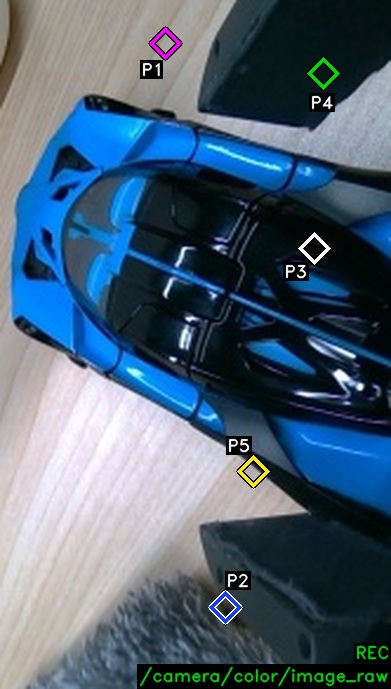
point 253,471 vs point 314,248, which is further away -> point 253,471
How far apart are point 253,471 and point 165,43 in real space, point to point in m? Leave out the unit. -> 0.127
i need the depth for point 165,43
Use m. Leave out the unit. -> 0.154
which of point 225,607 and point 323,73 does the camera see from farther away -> point 225,607
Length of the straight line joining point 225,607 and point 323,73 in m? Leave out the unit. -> 0.125
